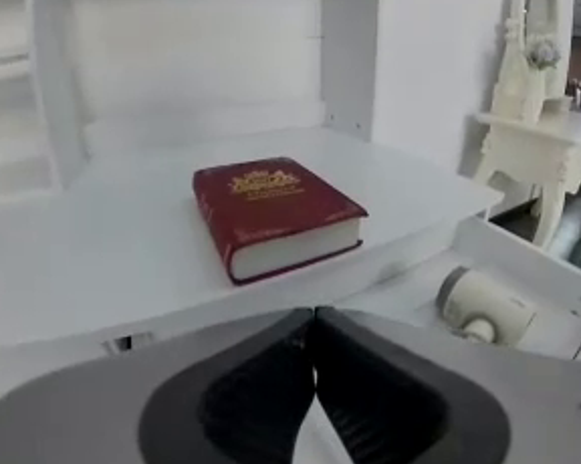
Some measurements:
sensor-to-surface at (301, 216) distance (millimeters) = 323
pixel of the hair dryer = (479, 301)
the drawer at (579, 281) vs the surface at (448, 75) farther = surface at (448, 75)
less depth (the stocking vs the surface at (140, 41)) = no stocking in this image
